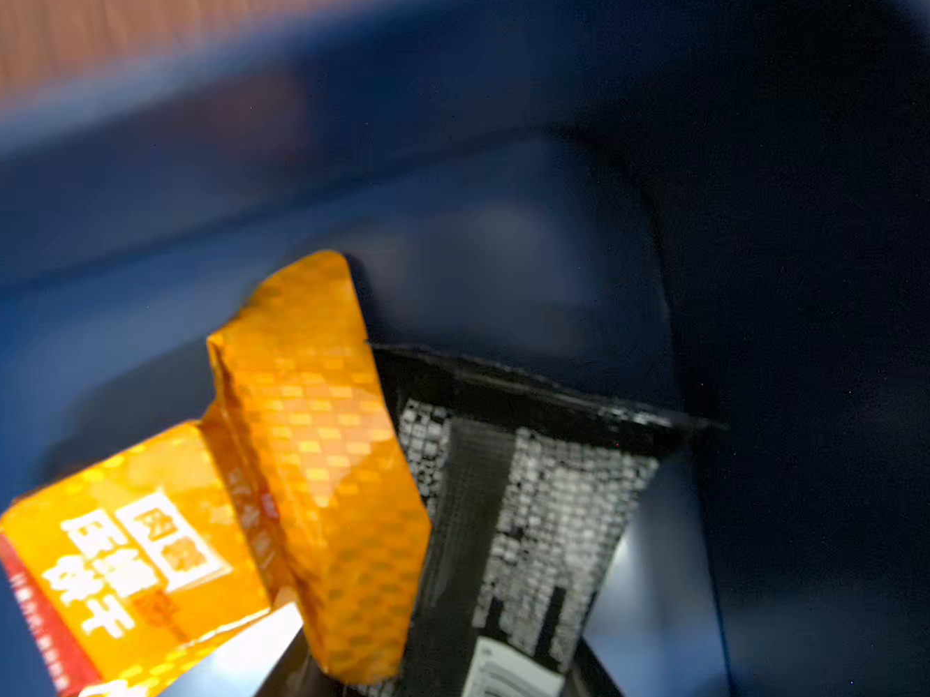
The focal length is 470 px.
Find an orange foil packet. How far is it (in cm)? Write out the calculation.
Position in the image: (139, 559)
Edges: (99, 464), (193, 665)
Span in pixels = √((193 - 99)² + (665 - 464)²) = 222 px
True span ≈ 3.8 cm
Depth = focal length · true span / span in pixels = 470 · 3.8 / 222 = 8.0 cm
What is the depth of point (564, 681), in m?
0.074
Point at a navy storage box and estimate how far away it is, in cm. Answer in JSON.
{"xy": [628, 251], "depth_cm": 8.8}
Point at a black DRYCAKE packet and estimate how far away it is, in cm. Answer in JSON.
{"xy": [530, 458], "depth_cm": 7.0}
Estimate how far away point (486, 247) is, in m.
0.088
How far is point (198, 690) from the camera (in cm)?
10.7
